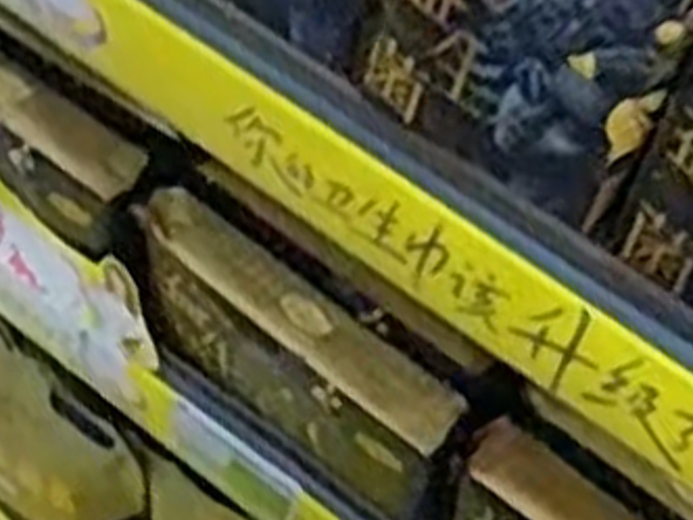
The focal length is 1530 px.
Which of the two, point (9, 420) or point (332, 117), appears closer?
point (332, 117)

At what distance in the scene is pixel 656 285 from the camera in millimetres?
471

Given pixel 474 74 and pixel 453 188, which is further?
pixel 453 188

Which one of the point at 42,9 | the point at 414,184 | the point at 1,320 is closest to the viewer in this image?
the point at 414,184

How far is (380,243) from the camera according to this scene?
1.726ft

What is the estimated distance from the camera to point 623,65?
0.426 m

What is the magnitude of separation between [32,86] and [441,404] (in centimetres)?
24.5

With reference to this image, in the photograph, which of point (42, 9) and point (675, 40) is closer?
point (675, 40)

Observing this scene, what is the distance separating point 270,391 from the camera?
0.679 meters

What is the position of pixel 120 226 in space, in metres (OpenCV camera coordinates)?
(-0.104, -0.015, 0.704)

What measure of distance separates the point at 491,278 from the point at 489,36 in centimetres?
9.5

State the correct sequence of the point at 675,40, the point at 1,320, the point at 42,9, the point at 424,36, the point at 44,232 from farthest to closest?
1. the point at 1,320
2. the point at 44,232
3. the point at 42,9
4. the point at 424,36
5. the point at 675,40

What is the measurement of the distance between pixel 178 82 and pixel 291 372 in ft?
0.518

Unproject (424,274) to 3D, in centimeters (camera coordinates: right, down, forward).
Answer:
(2.7, 0.5, 52.0)

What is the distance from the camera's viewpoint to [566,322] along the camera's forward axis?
19.38 inches

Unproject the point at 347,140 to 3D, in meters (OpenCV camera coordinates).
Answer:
(0.000, -0.040, 0.520)

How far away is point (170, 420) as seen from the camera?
0.752 m

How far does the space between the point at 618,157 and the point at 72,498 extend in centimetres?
50.1

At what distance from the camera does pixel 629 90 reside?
1.416 feet

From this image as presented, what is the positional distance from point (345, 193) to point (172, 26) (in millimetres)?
90

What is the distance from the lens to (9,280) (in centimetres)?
78.6

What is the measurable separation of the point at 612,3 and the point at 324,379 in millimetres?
271

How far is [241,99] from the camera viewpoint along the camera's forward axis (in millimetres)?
541
